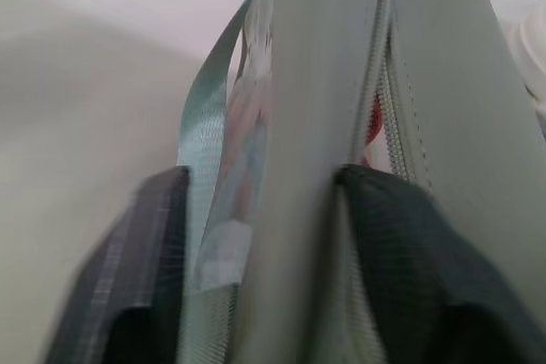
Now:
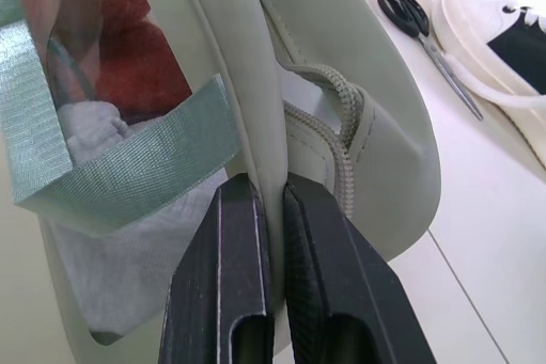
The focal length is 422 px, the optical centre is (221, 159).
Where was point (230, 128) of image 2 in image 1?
moved
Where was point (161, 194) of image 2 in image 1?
moved
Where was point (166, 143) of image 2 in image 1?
moved
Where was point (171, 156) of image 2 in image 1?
moved
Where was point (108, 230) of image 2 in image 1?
moved
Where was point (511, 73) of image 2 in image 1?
out of view
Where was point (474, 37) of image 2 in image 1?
out of view
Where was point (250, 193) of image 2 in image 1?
on the gripper
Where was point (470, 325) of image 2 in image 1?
out of view
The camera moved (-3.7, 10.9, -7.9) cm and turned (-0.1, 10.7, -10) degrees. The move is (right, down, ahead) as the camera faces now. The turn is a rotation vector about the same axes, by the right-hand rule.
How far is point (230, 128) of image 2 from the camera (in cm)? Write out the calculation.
In image 1: it moved, so can't triangulate
Depth by eye ≈ 8.8 cm
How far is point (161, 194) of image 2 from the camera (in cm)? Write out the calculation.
In image 1: it moved, so can't triangulate
Depth by eye ≈ 10.4 cm
